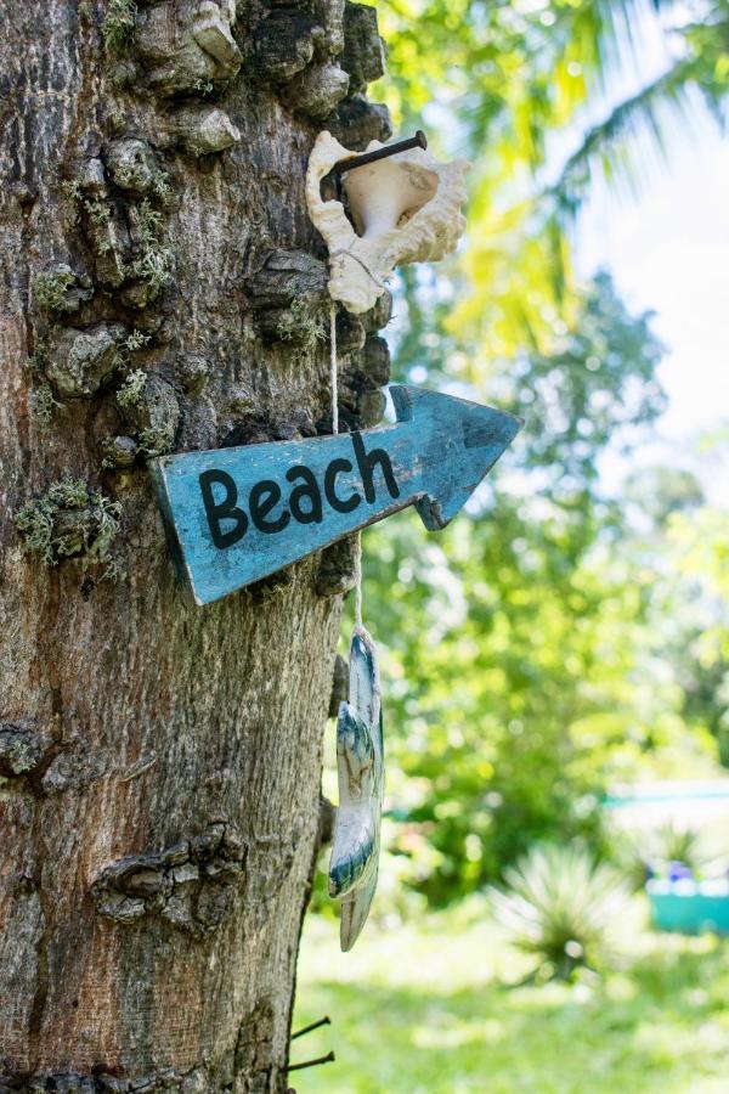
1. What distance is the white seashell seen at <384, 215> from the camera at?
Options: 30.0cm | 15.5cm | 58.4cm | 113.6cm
113.6cm
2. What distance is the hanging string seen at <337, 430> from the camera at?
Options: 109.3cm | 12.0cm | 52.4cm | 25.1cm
109.3cm
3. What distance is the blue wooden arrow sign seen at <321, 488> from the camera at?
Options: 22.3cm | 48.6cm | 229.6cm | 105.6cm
105.6cm
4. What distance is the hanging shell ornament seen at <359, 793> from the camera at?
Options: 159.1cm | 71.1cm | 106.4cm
106.4cm
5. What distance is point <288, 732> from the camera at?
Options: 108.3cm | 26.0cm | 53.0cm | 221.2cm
108.3cm
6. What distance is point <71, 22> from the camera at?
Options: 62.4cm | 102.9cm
102.9cm
